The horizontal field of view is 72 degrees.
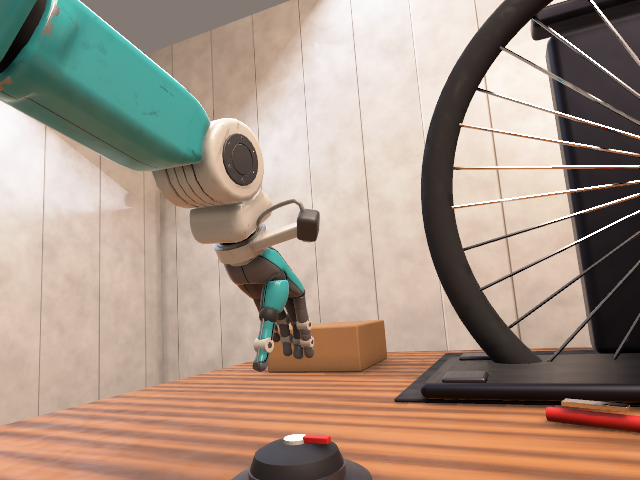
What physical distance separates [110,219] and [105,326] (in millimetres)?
561

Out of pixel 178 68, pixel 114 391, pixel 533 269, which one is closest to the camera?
pixel 533 269

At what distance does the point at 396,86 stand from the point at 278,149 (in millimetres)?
699

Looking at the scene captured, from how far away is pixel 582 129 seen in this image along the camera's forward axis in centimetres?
82.8

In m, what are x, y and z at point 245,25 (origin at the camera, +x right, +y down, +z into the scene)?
(-0.438, -1.262, 2.587)

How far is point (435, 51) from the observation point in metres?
2.106

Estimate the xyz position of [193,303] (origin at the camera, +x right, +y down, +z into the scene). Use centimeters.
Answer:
(-72.4, 36.3, 251.7)

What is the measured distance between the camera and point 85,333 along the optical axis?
6.983ft

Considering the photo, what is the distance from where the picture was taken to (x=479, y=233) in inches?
76.18

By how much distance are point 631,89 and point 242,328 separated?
202.1 centimetres

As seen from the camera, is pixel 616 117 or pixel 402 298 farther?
pixel 402 298

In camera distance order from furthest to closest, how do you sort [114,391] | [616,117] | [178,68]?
1. [178,68]
2. [114,391]
3. [616,117]

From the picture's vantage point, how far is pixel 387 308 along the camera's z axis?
206.3cm

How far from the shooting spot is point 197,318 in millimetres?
2494

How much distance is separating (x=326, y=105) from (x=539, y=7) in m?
1.580

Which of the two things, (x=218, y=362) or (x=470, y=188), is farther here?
(x=218, y=362)

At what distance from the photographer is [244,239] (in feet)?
1.028

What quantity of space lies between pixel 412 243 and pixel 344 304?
1.455 ft

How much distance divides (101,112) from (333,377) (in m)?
0.773

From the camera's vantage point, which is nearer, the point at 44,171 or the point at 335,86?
the point at 44,171

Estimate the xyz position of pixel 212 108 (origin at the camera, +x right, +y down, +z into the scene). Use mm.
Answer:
(-640, -783, 2618)

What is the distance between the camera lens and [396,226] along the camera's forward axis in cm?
208.9

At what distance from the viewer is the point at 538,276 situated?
1.823 meters
